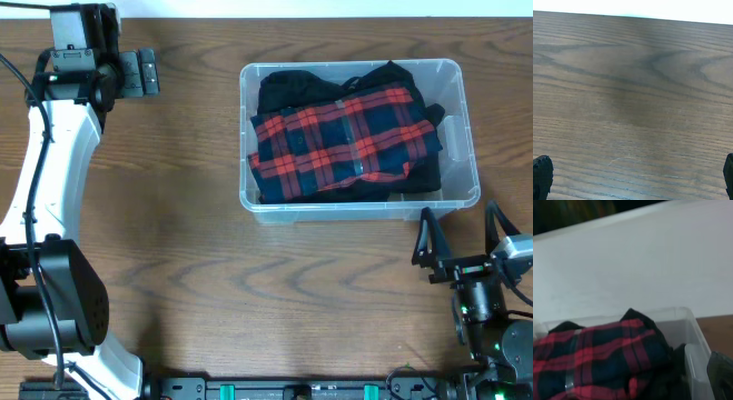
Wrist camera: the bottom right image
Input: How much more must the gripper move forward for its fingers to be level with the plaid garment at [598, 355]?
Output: 136 mm from the fingertips.
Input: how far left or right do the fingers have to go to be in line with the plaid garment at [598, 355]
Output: Just about 30 mm to the left.
